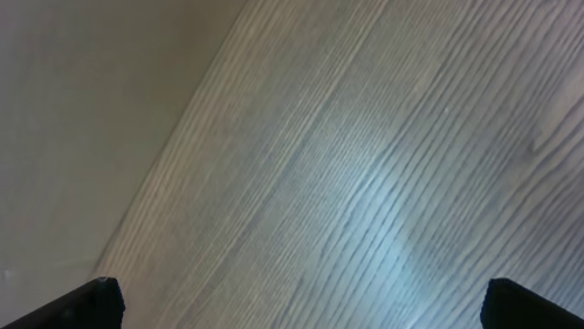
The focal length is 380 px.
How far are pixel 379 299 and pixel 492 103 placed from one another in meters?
0.23

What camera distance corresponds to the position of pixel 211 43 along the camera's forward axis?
48.4 centimetres

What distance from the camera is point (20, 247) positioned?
0.42 m

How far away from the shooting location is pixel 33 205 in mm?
403

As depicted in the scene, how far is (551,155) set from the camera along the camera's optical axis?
353mm

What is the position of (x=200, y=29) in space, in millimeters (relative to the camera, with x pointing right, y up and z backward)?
(-110, 163, -459)

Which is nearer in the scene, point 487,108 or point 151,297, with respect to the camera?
point 487,108

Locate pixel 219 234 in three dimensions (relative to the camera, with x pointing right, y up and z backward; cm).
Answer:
(-9.0, -8.7, -47.3)

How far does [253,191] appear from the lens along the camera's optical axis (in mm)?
461

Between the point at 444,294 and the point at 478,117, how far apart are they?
0.18 metres

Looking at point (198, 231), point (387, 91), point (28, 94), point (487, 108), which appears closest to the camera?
point (28, 94)

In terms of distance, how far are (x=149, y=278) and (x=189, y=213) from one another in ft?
0.34

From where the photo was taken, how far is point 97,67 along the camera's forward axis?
0.38m

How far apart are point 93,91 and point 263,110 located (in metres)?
0.19

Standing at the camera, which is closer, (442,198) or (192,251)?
(442,198)

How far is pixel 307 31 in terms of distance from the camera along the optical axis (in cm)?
45.4

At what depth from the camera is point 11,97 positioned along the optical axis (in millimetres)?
328

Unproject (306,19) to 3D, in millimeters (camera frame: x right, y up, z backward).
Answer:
(17, 175, -456)

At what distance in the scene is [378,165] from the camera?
0.41 metres

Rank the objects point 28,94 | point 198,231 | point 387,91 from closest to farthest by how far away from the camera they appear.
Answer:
point 28,94, point 387,91, point 198,231

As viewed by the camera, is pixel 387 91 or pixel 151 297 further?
pixel 151 297

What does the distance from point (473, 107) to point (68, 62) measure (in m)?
0.40

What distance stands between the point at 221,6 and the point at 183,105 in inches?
5.34
